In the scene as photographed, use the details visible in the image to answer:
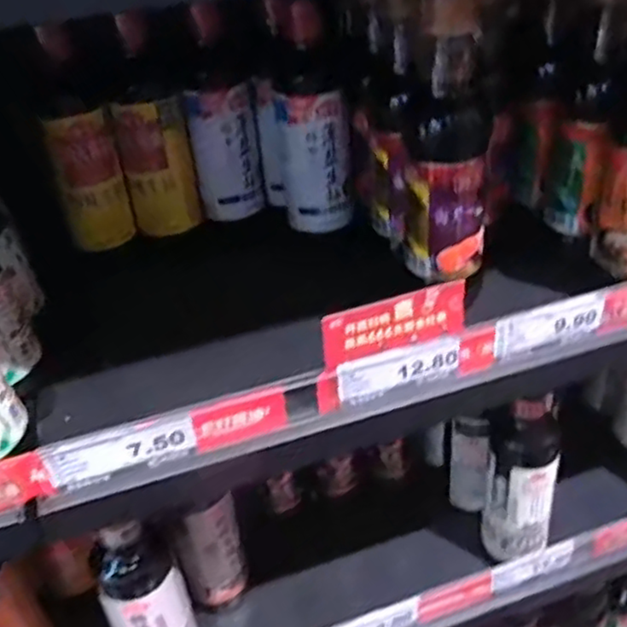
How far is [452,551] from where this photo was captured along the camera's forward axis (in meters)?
0.71

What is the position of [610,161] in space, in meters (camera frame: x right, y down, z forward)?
(0.217, -0.111, 0.486)

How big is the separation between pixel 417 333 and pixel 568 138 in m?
0.21

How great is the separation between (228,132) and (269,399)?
0.925ft

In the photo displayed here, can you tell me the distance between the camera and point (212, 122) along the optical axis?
0.60 meters

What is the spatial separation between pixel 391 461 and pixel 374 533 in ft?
0.42

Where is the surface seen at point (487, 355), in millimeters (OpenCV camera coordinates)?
(123, 29, 475)

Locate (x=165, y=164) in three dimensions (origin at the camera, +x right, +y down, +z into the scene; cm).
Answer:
(-13.4, -13.6, 60.0)

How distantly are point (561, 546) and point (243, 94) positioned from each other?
20.87 inches

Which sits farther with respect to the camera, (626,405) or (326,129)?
(626,405)

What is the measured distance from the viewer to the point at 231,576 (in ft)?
2.08

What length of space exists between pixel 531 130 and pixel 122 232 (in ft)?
1.24

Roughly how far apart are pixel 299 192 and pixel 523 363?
0.814ft

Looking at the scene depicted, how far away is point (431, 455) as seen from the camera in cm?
76.6

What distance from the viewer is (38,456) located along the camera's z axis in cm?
40.0

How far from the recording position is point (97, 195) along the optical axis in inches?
23.31

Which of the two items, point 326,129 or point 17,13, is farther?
point 326,129

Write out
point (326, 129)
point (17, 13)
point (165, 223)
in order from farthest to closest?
point (165, 223) > point (326, 129) > point (17, 13)

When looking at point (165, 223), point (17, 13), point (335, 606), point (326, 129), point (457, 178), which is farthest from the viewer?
point (335, 606)

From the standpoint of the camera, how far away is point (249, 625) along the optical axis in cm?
67.8

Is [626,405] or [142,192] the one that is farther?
[626,405]

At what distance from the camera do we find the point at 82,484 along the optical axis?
419 mm

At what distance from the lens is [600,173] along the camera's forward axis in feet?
1.64
